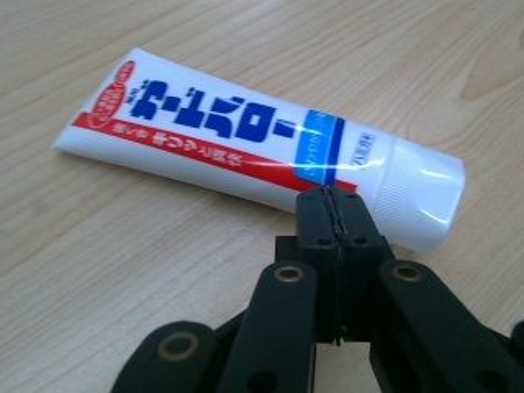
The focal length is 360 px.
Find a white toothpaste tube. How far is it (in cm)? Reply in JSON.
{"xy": [169, 121], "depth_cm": 13.3}
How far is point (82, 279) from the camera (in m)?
0.131
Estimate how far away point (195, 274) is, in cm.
13.5
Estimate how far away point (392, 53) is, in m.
0.186
